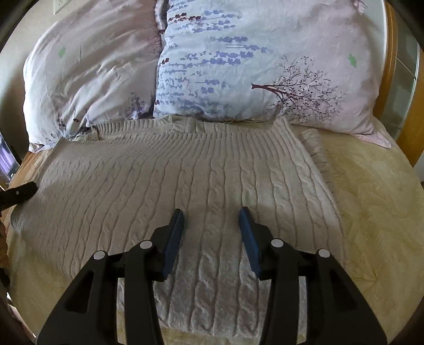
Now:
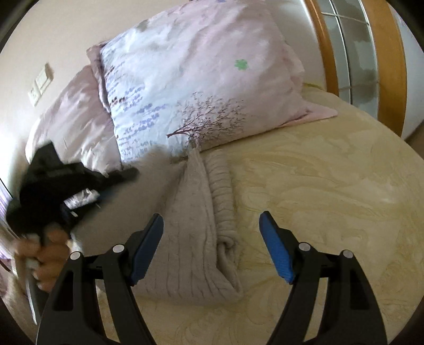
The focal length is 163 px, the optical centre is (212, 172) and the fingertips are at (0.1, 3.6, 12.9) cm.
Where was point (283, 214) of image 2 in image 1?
[371, 229]
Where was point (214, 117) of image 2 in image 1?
[317, 94]
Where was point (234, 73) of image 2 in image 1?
[346, 64]
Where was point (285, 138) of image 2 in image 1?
[357, 149]
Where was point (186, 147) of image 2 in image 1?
[267, 111]
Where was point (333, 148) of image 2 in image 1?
[392, 179]
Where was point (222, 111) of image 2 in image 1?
[326, 93]
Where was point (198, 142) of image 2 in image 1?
[283, 111]
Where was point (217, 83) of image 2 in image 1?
[331, 62]
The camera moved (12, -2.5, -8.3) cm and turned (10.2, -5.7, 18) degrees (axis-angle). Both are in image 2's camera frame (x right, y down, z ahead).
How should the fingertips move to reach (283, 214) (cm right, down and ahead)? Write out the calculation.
Same point in image 1: (371, 229)
Lens distortion: too large to triangulate
Estimated depth ≈ 16.3 cm
Right of the camera ≈ 7.8 cm
Down from the camera ≈ 4.5 cm
From the fingertips = (right, down, depth) − fingertips = (7.8, 4.5, 16.3) − (0.1, 3.6, 12.9) = (7.7, 0.9, 3.4) cm
Would the fingertips close on that exact spot? no
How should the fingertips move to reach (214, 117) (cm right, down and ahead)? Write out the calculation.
Same point in image 1: (317, 94)
Lens distortion: too large to triangulate
Estimated depth ≈ 25.9 cm
Right of the camera ≈ 0.4 cm
Down from the camera ≈ -9.2 cm
From the fingertips = (right, down, depth) − fingertips = (0.4, -9.2, 25.9) − (0.1, 3.6, 12.9) = (0.3, -12.8, 13.0) cm
Would the fingertips close on that exact spot? no
